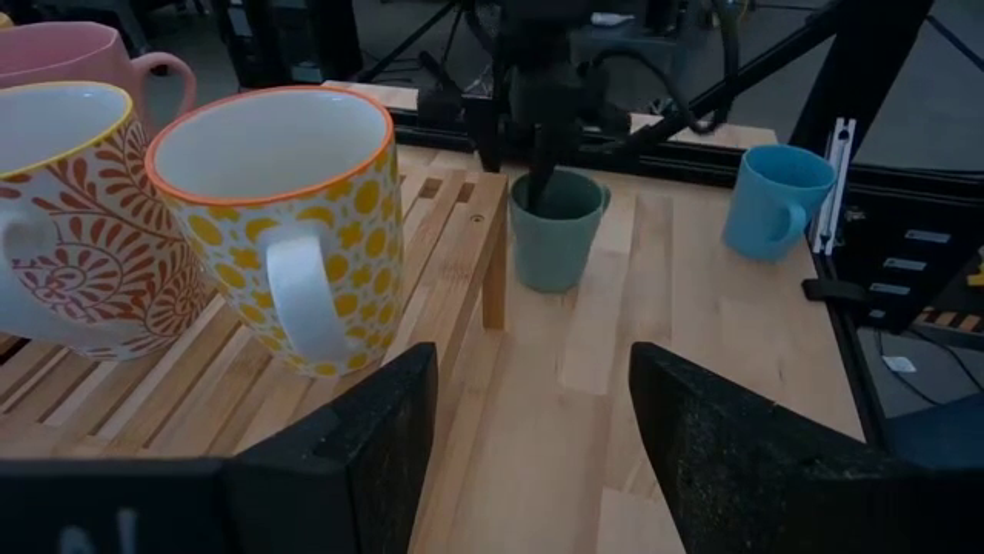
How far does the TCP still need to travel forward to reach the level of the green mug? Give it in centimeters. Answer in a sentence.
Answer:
The green mug is 33.1 cm ahead.
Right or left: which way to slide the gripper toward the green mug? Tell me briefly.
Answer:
Right, that's it.
